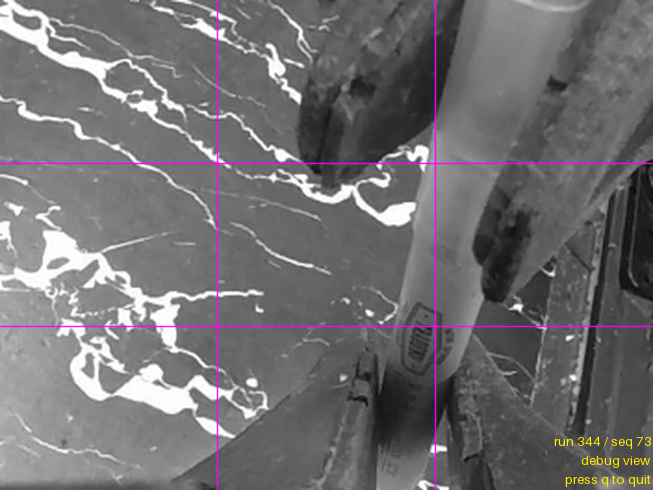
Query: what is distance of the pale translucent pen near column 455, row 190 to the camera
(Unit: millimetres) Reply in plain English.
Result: Somewhere near 86 mm.
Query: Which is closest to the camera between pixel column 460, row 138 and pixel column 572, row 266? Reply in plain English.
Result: Should be pixel column 460, row 138.
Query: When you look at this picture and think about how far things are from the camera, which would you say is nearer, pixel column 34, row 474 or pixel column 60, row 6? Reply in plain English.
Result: The closer one is pixel column 34, row 474.
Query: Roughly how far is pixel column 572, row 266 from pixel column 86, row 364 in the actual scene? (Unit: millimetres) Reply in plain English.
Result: They're about 289 mm apart.
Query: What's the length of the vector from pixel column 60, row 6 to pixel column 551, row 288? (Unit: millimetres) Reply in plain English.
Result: Just about 302 mm.
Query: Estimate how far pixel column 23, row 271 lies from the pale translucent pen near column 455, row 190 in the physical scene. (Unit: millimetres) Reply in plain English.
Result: That's roughly 286 mm.
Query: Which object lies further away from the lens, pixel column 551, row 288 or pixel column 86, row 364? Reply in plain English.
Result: Pixel column 551, row 288.
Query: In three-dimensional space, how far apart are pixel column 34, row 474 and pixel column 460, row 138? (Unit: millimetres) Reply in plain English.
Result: About 274 mm, straight-line.
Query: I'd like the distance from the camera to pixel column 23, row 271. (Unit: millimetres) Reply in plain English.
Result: I'd estimate 338 mm.
